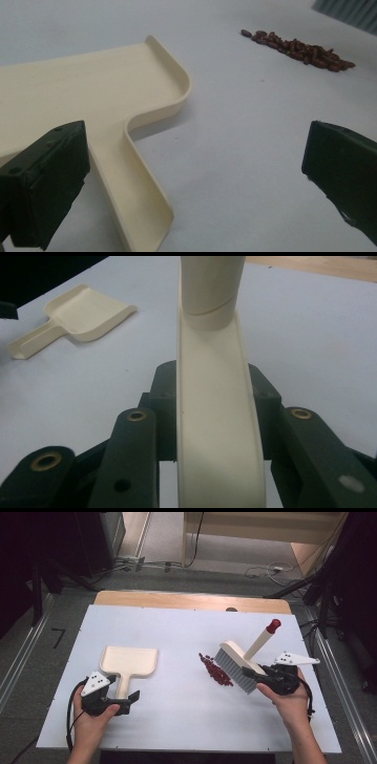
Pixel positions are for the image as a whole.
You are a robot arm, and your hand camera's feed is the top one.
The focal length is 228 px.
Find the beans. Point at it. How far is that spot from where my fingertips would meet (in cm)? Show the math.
Where the fingertips would meet: pixel (192, 130), depth ≈ 11.2 cm
Beans: pixel (298, 50), depth ≈ 28.9 cm
Forward = object depth − fingertip depth = 28.9 − 11.2 = 17.7 cm
Right of the fingertips ≈ 15.1 cm
Down from the fingertips ≈ -9.9 cm
Straight-line distance = √(forward² + right² + down²) = √(17.7² + 15.1² + (-9.9)²) = 25.3 cm
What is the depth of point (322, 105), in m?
0.231
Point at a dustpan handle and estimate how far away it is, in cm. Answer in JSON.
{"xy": [130, 194], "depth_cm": 13.8}
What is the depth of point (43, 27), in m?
0.235
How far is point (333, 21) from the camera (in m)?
0.393
